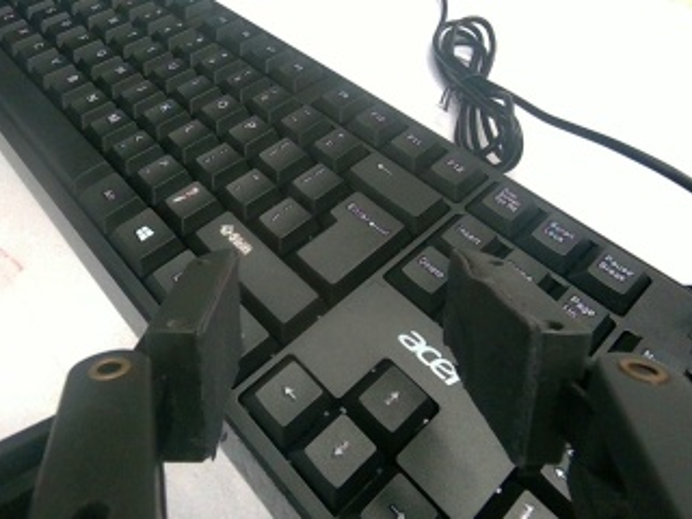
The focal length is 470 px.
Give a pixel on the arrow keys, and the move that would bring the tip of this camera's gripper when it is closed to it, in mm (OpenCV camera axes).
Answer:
(342, 422), offset (1, 35, 6)

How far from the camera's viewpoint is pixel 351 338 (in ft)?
0.444

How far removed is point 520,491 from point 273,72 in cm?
18.0

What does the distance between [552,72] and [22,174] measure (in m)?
0.261

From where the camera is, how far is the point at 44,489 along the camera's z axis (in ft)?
0.149

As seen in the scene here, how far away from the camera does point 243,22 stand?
0.229 meters

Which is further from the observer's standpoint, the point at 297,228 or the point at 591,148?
the point at 591,148

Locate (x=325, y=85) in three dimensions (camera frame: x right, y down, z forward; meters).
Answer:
(-0.009, -0.075, 0.202)

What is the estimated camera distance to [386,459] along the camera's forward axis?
11.8cm

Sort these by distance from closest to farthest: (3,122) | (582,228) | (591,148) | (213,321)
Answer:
(213,321)
(582,228)
(3,122)
(591,148)

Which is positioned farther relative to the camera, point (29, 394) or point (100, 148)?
point (100, 148)

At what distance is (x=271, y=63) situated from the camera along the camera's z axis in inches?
8.11

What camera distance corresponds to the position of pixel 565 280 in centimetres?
14.9

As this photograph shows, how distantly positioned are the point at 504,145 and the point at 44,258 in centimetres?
18.1

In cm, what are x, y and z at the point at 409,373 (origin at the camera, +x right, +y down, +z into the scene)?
(1.7, 3.1, 13.1)

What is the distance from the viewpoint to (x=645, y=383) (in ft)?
0.214

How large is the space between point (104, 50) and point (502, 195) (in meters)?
0.188

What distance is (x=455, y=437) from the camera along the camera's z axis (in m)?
0.122
